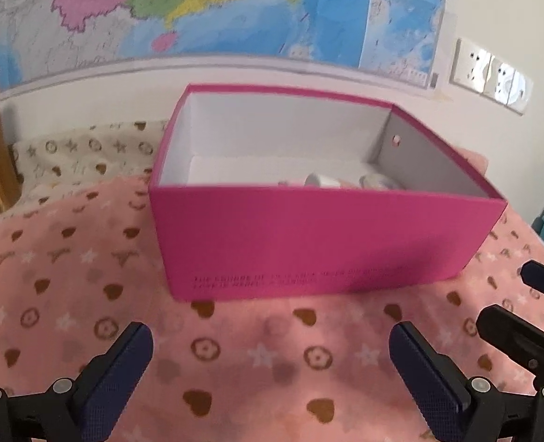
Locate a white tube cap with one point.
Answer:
(321, 179)

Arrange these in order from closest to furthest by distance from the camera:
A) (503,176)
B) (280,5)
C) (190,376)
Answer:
(190,376), (280,5), (503,176)

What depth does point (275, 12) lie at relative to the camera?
0.301 m

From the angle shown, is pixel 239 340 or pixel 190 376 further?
pixel 239 340

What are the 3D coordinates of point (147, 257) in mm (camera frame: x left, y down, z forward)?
(110, 31, 237)

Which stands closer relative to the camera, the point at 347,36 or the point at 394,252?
the point at 394,252

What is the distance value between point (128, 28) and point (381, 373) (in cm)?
45.9

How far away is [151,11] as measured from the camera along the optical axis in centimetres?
27.4

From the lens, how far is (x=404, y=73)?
1.205 ft

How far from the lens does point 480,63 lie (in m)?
0.348

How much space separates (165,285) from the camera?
0.216 m

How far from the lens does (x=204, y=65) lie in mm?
337

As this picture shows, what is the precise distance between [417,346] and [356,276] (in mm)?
135

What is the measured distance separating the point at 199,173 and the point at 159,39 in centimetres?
19.2

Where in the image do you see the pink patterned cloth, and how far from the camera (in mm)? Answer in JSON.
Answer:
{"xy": [251, 362], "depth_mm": 173}

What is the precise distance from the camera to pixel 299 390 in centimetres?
15.9

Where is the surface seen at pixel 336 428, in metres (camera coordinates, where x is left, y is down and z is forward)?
(-0.040, 0.125, 0.139)

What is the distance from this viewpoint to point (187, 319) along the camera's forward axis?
0.194 m

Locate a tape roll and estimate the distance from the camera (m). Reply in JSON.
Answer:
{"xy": [378, 181], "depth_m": 0.370}

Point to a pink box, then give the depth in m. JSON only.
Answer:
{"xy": [317, 240], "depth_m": 0.183}

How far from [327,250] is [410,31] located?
371 mm
